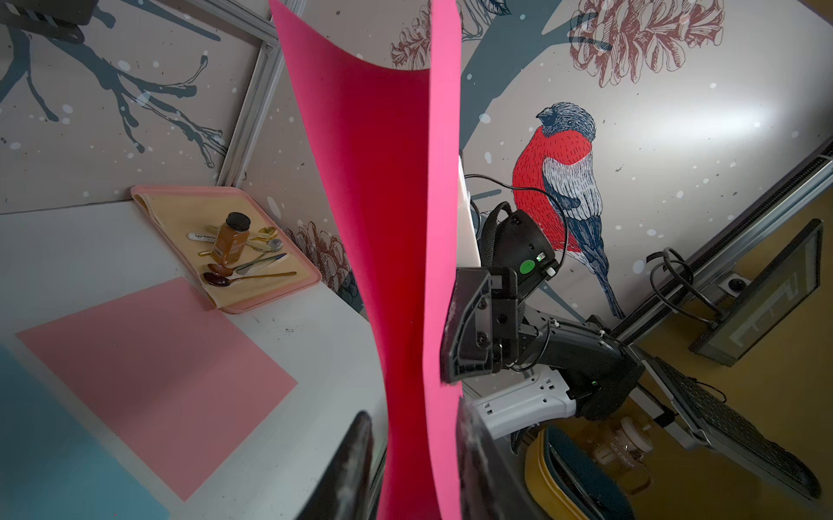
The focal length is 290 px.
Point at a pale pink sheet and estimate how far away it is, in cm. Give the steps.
Pixel: (149, 374)
Endpoints: (99, 305), (241, 442)
Span in the image = √((241 - 99)² + (442 - 305)²) = 197 px
Actual span ≈ 29.5 cm
Distance = focal length × actual span / span in the image = 290 × 29.5 / 197 = 43.4 cm
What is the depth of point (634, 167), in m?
0.578
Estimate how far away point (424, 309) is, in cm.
12.1
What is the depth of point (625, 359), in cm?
39.7
